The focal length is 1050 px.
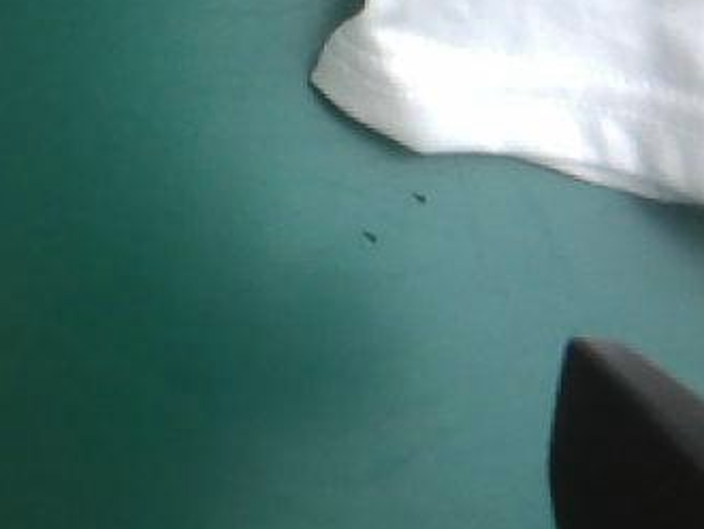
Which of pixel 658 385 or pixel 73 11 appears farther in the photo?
pixel 73 11

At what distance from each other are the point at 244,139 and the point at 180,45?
0.079ft

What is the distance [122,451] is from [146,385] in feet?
0.045

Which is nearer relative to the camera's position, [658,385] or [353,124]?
[658,385]

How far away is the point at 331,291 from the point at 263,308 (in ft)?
0.048

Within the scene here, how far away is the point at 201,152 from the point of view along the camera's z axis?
216 mm

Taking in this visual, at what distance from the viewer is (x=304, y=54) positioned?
0.220 meters

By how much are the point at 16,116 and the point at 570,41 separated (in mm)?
115

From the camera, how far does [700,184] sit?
0.714 ft

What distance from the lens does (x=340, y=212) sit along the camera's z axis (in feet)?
0.724

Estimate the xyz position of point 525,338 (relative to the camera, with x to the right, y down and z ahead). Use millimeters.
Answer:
(35, 15, 228)

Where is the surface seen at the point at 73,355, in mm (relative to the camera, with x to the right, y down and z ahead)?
(-56, 19, 213)

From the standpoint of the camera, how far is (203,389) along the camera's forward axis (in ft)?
0.715

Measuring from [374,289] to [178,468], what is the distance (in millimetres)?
54

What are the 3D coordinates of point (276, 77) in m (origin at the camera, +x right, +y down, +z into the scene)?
(-0.016, -0.039, 0.219)

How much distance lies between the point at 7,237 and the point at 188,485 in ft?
0.204

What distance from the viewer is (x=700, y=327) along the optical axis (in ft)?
0.765

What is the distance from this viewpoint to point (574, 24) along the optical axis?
0.219 m

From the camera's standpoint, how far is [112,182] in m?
0.214

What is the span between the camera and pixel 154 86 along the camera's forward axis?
215 mm
